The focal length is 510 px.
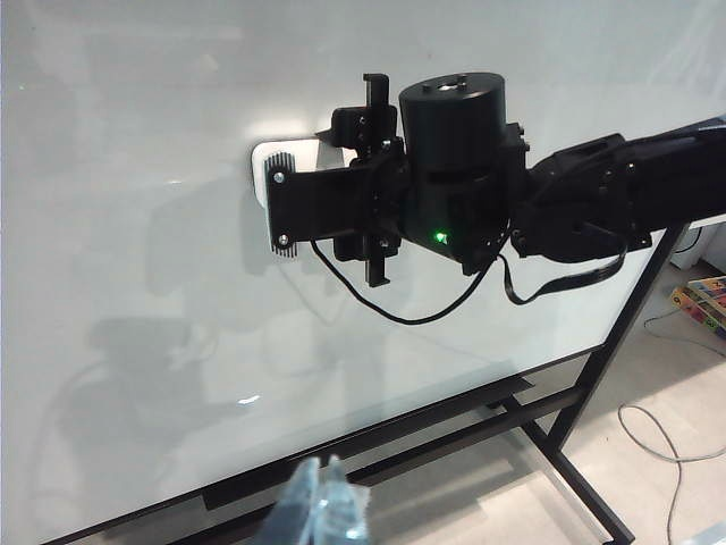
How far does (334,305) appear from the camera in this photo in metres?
0.633

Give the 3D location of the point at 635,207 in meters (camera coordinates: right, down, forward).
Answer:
(0.161, -0.041, 0.317)

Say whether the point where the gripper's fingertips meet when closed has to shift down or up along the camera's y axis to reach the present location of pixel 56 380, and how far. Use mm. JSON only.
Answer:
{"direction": "down", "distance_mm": 68}

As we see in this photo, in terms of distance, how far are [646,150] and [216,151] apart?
13.08 inches

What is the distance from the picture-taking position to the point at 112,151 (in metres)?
0.412

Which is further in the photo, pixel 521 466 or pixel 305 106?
pixel 521 466

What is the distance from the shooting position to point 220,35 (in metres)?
0.398

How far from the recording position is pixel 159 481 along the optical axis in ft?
2.220

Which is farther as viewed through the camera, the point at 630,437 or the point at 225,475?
the point at 630,437

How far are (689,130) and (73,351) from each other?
54.2cm

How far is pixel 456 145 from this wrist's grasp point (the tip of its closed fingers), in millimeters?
254

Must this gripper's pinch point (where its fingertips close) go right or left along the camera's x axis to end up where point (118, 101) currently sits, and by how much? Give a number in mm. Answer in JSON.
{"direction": "left", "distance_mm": 184}

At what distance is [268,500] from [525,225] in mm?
710

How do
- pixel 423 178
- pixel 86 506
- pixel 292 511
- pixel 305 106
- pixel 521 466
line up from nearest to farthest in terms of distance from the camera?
pixel 292 511, pixel 423 178, pixel 305 106, pixel 86 506, pixel 521 466

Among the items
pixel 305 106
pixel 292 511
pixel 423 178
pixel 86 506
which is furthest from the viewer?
pixel 86 506

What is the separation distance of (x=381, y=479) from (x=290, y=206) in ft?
2.363

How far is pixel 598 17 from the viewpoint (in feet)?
1.819

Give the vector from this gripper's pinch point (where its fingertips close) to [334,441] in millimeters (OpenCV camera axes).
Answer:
(-52, 227, 723)

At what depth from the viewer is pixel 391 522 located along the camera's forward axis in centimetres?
124.7

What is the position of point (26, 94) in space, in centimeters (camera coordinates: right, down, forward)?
(-24.4, -12.6, 36.4)

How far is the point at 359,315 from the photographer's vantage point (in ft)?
2.183

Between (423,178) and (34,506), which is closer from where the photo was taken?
(423,178)

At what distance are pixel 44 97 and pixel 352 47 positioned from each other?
9.51 inches

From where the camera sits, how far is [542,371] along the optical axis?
116.0 cm

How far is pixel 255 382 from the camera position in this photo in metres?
0.649

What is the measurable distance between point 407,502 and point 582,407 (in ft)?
1.609

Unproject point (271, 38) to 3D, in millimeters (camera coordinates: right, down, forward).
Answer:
(-81, -189, 415)
